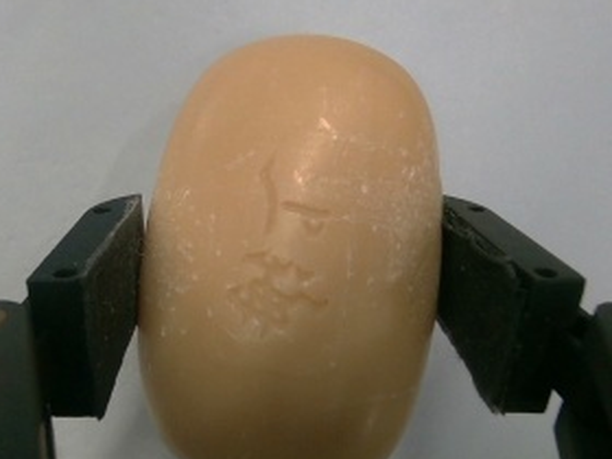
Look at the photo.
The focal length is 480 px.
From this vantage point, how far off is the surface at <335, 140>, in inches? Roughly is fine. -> 3
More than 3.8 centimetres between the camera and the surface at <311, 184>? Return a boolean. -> True
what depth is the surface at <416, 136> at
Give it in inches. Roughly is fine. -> 4
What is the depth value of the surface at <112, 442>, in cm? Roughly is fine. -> 12
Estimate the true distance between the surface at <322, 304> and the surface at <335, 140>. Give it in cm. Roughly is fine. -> 3
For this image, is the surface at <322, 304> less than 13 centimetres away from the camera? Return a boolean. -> True
